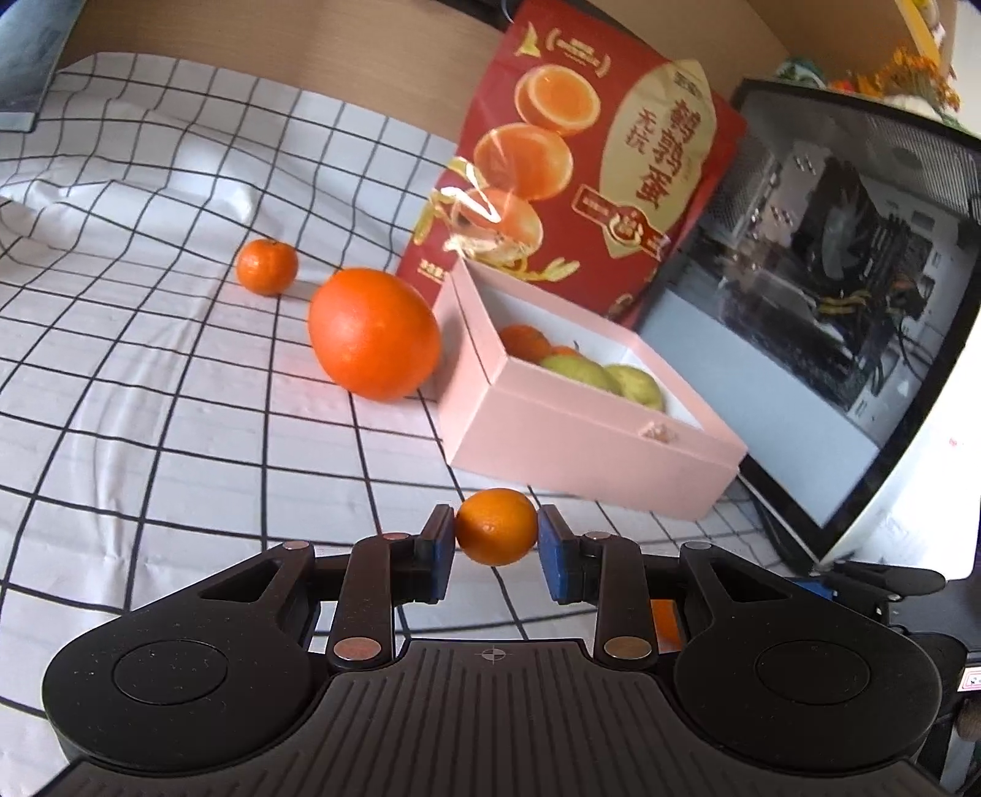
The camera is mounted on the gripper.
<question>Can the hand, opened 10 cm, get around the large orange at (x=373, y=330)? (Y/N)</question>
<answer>Y.</answer>
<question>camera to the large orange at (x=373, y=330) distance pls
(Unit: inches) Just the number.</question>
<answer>9.0</answer>
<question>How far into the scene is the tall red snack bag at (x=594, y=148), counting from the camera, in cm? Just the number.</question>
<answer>37.0</answer>
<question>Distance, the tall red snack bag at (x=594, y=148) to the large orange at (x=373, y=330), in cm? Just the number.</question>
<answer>29.0</answer>
